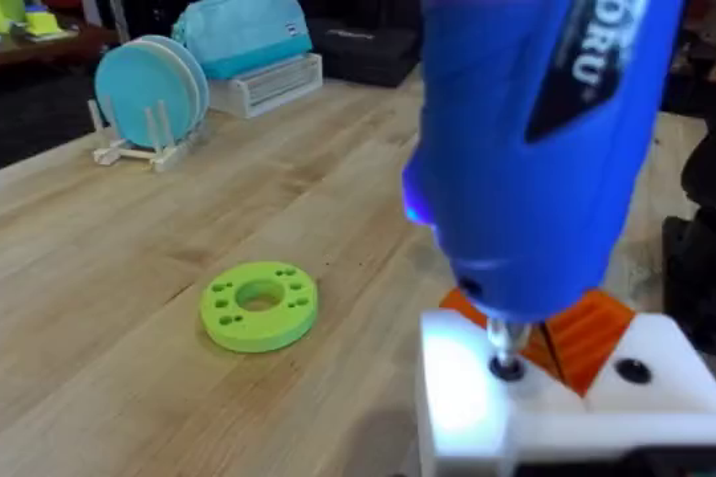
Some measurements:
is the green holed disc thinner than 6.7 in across yes
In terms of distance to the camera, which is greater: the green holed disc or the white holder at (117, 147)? The white holder.
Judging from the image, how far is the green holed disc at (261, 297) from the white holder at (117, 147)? 13.0 in or so.
